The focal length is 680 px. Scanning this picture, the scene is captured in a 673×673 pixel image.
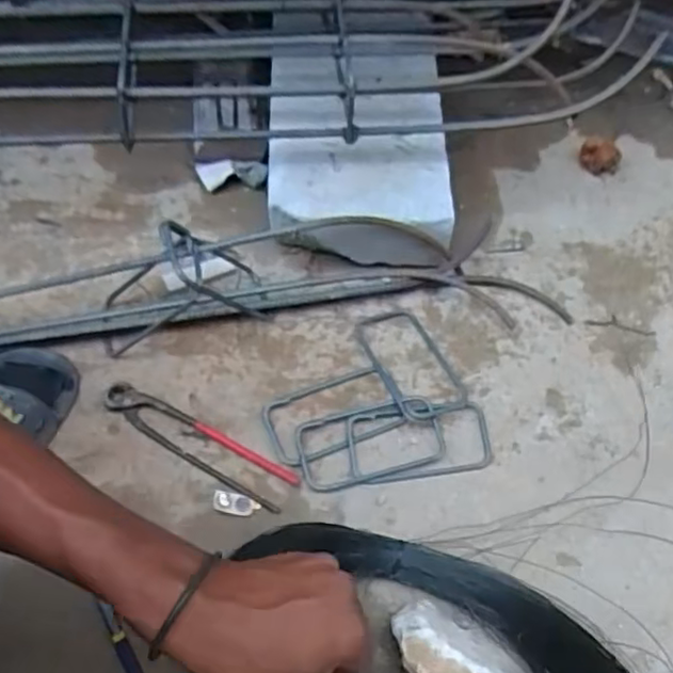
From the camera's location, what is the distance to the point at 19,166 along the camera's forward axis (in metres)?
0.882

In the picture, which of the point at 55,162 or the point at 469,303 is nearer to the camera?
the point at 469,303

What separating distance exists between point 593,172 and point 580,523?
1.543 feet

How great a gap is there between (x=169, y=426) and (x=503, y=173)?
1.706 ft

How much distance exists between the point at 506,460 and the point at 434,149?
35.0 centimetres

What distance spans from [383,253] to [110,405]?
333mm

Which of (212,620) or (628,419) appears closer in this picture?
(212,620)

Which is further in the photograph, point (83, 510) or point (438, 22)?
point (438, 22)

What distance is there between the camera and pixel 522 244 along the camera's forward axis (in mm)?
825

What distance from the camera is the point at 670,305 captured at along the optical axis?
30.80 inches

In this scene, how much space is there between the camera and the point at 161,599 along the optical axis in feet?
1.048

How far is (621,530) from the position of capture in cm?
62.6

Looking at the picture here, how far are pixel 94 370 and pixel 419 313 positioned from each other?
353 millimetres

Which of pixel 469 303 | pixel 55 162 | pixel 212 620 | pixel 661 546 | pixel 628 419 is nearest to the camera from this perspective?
pixel 212 620

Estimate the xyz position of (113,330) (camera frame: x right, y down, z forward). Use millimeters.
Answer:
(-230, 0, 743)

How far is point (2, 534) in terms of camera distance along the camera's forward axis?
13.12 inches

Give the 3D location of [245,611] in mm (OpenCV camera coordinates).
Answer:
(-45, 136, 322)

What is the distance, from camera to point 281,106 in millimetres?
843

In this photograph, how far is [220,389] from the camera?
2.372ft

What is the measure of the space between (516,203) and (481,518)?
0.421 meters

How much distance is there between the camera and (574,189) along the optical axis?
2.876 ft

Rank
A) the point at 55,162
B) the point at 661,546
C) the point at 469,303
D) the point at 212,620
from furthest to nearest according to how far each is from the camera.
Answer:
1. the point at 55,162
2. the point at 469,303
3. the point at 661,546
4. the point at 212,620

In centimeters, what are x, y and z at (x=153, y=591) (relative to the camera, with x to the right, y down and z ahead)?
(-8.8, 12.4, 32.0)
